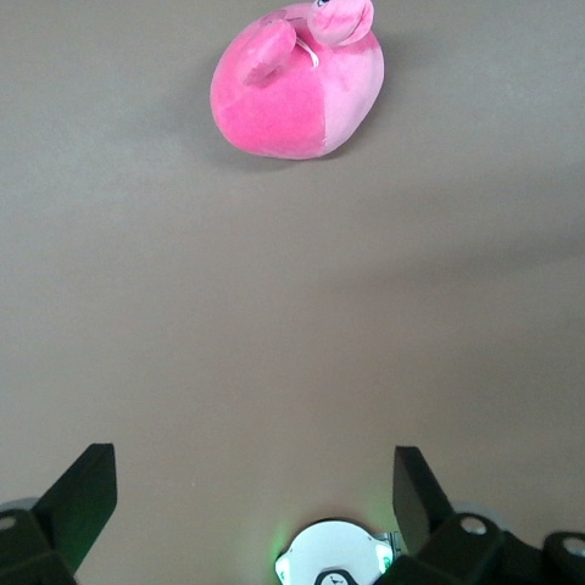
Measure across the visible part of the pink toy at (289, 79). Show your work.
Real span ~ 17.2 cm
Edges: (212, 79), (382, 79)
Span in the image = 382 - 212 = 170 px
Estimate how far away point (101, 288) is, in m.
0.639
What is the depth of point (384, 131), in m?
0.594
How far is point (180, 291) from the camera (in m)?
0.639
